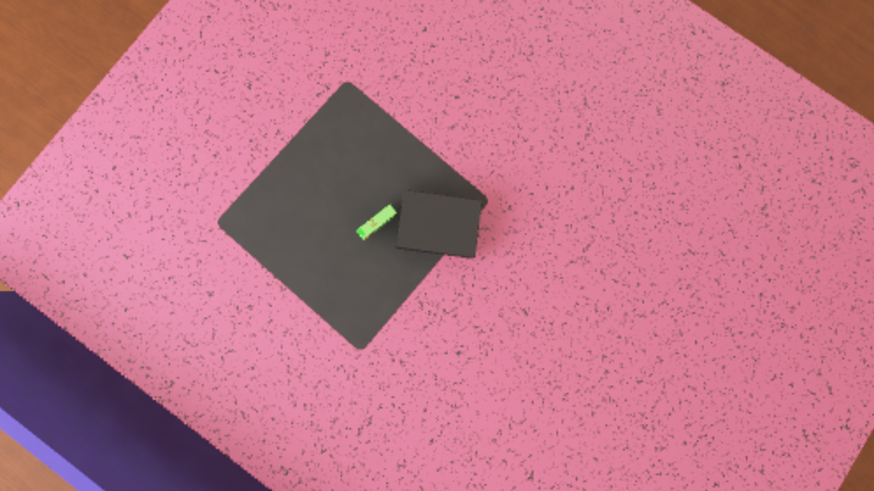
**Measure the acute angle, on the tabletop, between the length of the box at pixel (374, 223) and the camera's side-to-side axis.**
roughly 39°

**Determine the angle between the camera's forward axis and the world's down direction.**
roughly 6°

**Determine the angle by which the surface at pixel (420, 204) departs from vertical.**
roughly 90°

